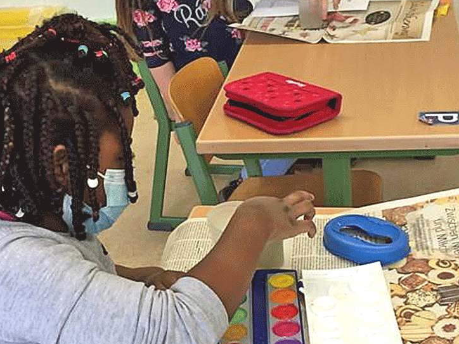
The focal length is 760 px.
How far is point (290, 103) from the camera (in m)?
1.38
